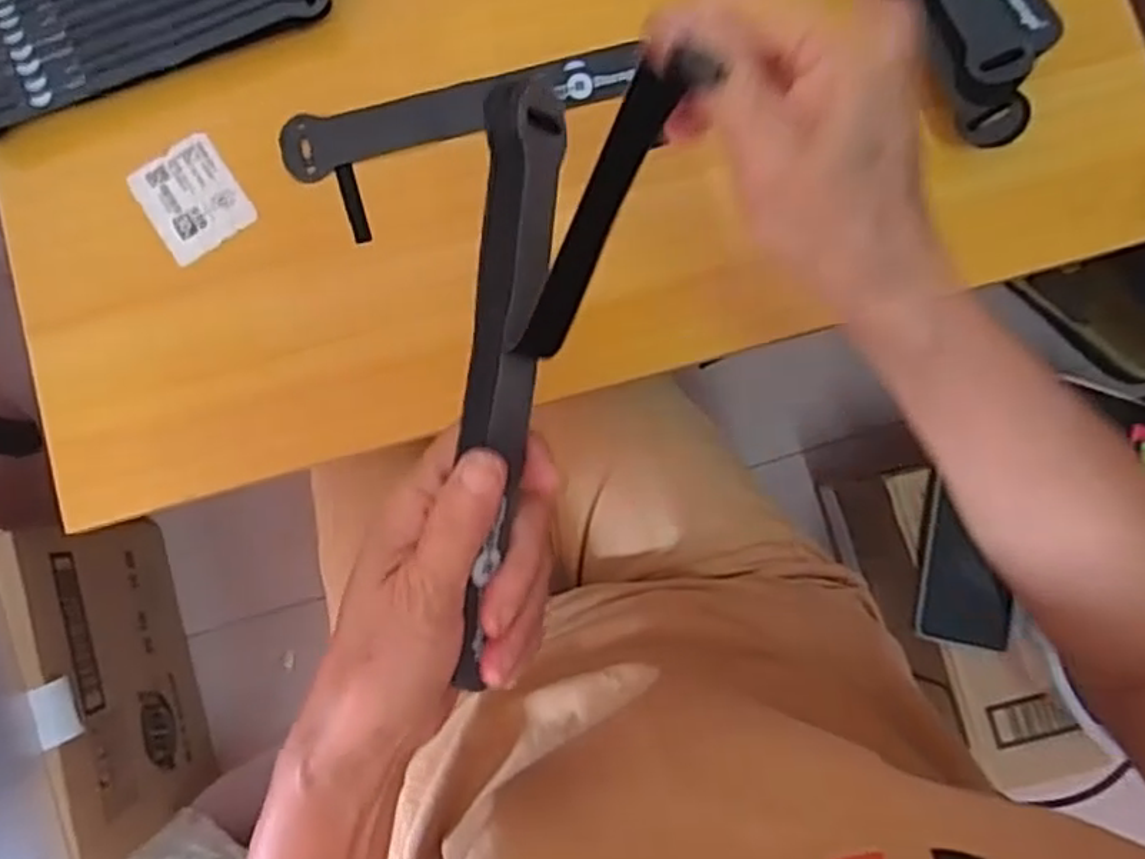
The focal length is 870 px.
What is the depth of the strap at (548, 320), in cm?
28.1
